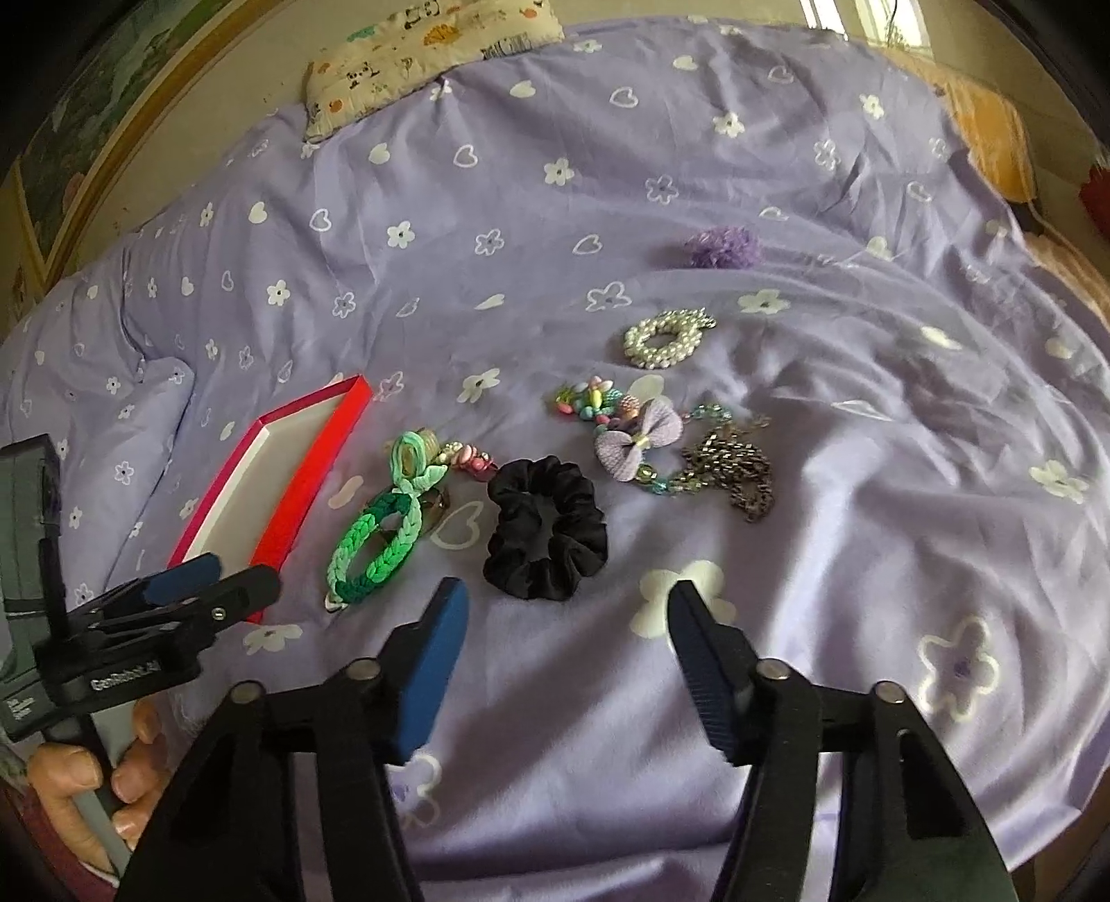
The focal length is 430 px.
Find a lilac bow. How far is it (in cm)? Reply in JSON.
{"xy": [660, 427], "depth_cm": 22.2}
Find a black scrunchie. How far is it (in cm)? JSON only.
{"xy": [576, 549], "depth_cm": 18.0}
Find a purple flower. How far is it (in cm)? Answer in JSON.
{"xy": [726, 245], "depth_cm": 34.2}
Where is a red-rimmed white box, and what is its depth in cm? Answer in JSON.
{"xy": [248, 518], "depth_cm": 35.9}
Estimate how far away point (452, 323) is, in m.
0.445
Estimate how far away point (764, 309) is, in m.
0.294
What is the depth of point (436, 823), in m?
0.118
